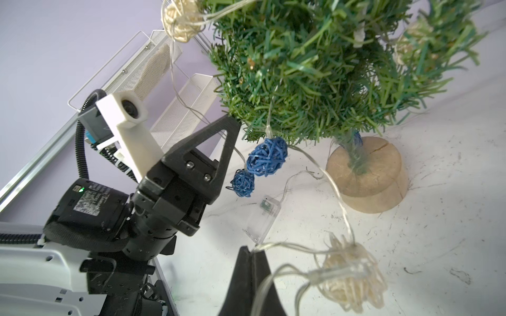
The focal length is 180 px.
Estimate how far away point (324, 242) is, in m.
0.274
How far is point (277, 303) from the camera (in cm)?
6.1
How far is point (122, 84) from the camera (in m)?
0.570
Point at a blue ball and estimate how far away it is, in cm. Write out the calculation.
Pixel: (266, 159)
Edge pixels: (252, 173), (284, 140)
Size in pixels = √((284 - 252)² + (173 - 140)²) = 46 px
Actual size ≈ 3.8 cm
Distance = focal length · actual size / size in pixels = 180 · 3.8 / 46 = 14.9 cm
